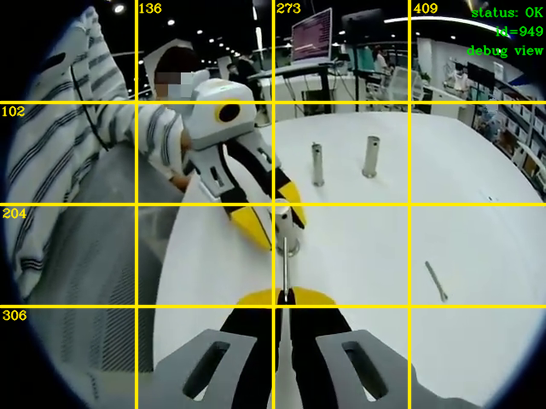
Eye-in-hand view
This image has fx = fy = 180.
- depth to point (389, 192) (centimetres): 23
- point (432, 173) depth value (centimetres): 25
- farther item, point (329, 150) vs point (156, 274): point (329, 150)
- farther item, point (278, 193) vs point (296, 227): point (296, 227)
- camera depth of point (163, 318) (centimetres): 15
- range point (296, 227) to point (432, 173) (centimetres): 28
